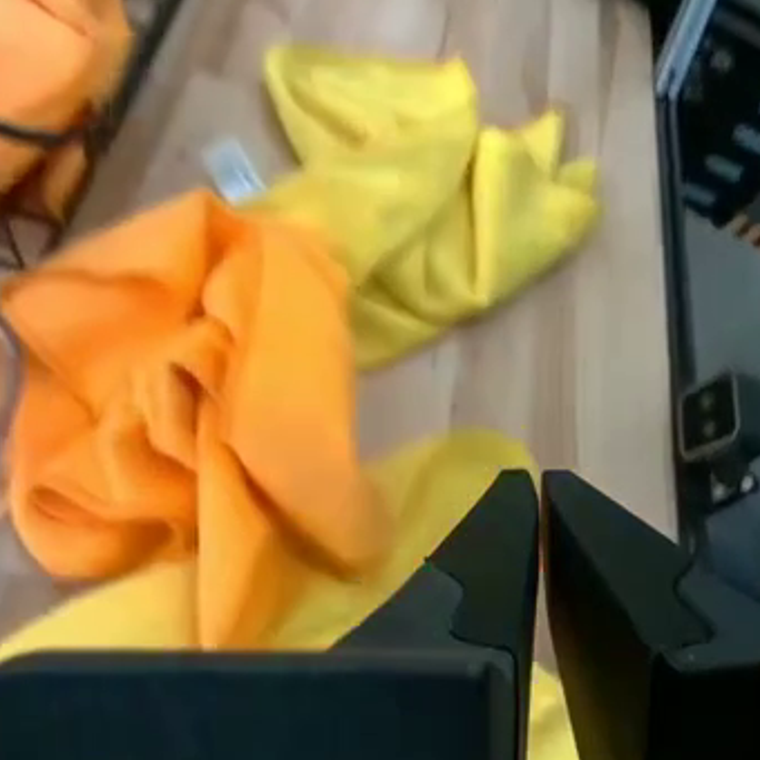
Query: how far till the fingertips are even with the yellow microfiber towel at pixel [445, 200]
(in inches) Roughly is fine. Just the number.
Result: 12
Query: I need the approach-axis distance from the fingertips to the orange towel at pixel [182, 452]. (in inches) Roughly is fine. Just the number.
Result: 5
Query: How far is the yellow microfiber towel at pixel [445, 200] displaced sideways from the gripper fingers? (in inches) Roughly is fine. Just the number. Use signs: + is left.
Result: +1
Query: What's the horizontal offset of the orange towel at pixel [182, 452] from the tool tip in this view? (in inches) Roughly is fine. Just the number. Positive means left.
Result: +4
